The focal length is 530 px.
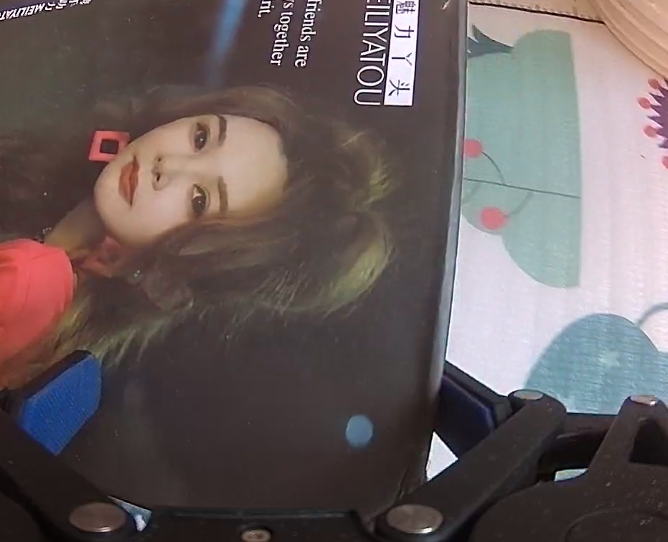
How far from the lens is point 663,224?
44.3cm

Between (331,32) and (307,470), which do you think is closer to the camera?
(307,470)

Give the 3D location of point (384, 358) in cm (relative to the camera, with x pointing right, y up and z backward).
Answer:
(1.2, -2.0, -12.4)

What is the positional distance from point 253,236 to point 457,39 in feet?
0.27

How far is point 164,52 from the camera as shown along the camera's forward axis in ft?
0.51

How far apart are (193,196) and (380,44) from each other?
0.226 feet

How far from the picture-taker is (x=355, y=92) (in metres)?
0.14

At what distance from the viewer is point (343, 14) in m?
0.15

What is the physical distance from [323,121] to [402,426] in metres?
0.08

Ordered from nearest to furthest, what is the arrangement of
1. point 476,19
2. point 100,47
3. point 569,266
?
point 100,47
point 569,266
point 476,19

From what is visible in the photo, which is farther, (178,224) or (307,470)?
(178,224)

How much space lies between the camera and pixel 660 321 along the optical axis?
1.346 ft

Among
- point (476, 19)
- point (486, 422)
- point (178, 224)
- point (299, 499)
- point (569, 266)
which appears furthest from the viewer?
point (476, 19)

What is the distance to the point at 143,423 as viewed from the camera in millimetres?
130

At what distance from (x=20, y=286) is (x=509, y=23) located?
0.59 metres

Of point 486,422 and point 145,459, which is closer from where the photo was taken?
point 486,422

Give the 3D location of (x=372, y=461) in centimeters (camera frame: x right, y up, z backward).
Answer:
(1.0, -4.4, -11.8)

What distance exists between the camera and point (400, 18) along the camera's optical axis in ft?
0.48

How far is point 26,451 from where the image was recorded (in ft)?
0.21

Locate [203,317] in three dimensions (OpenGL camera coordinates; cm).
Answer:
(-3.3, -1.2, -13.3)

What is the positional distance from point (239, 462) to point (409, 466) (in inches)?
1.59

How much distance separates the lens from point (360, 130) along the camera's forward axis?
13.8 cm

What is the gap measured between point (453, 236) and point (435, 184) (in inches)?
0.55
